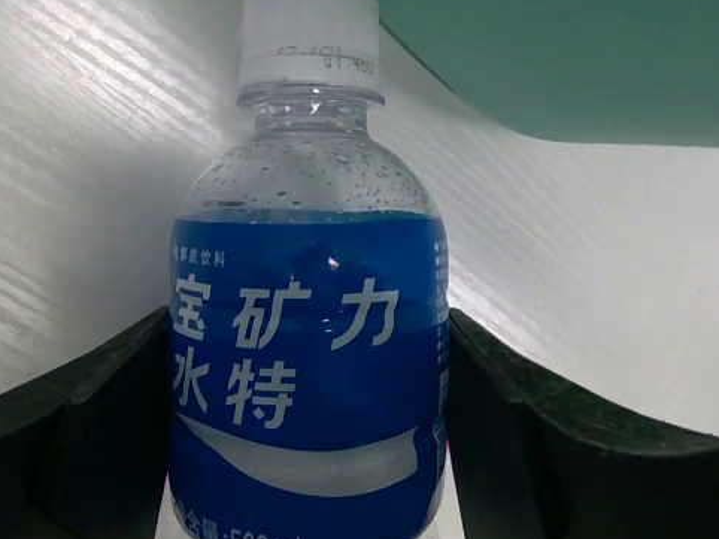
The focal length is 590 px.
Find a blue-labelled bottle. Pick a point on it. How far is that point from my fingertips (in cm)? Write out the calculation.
Where the fingertips would meet: at (312, 321), depth ≈ 14.9 cm
Blue-labelled bottle: at (305, 385), depth ≈ 10.1 cm
Ahead = object depth − fingertip depth = 10.1 − 14.9 = -4.8 cm
Right of the fingertips ≈ 0.1 cm
Down from the fingertips ≈ 0.6 cm
Total distance = √(ahead² + right² + down²) = √((-4.8)² + 0.1² + 0.6²) = 4.8 cm
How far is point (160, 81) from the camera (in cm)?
15.2
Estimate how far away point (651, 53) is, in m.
0.100
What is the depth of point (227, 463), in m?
0.104
